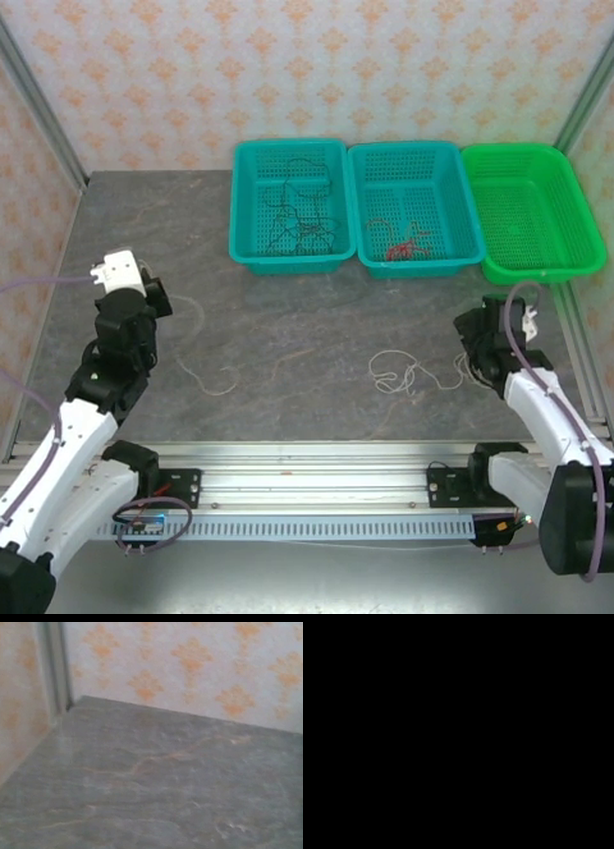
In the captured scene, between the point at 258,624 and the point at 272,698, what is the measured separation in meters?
0.111

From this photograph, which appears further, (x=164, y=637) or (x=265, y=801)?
(x=164, y=637)

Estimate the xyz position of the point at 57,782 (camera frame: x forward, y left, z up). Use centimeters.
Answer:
(48.6, 11.7, -5.9)

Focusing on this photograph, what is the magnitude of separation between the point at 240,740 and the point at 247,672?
98 millimetres

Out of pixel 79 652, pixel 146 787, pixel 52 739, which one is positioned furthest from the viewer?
pixel 79 652

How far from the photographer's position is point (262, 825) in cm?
43.2

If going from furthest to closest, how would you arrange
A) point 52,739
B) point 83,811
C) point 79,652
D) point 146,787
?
point 79,652
point 52,739
point 146,787
point 83,811

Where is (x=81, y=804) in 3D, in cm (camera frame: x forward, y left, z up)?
(45.7, 8.2, -8.1)

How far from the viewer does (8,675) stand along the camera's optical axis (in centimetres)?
53.8

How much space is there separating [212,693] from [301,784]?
19.2 cm

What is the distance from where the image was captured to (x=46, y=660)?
608 mm

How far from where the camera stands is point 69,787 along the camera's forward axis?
0.479 meters

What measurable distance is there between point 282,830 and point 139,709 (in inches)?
11.96

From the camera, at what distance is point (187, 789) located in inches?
18.88

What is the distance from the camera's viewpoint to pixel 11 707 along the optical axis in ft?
1.833

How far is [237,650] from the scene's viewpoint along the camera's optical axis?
0.545 meters

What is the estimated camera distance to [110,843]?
1.343 feet

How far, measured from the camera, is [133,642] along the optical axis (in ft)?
1.923

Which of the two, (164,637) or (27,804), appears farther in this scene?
(164,637)

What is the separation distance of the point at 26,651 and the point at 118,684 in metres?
0.148

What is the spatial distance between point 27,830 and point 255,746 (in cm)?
32.6

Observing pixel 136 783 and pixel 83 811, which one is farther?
pixel 136 783

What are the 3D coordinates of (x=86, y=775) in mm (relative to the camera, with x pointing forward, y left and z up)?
(497, 83, -52)
